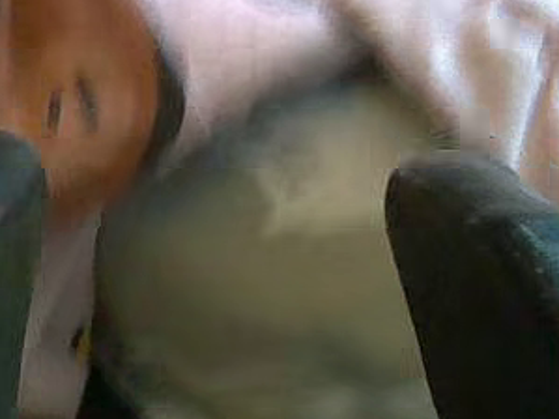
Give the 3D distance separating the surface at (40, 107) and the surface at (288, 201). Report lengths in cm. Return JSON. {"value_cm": 9.6}
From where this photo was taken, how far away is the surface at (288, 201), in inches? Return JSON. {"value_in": 10.8}
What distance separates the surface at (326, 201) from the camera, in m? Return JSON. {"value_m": 0.272}
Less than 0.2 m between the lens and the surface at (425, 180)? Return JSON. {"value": true}
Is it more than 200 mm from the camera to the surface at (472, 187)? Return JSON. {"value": false}
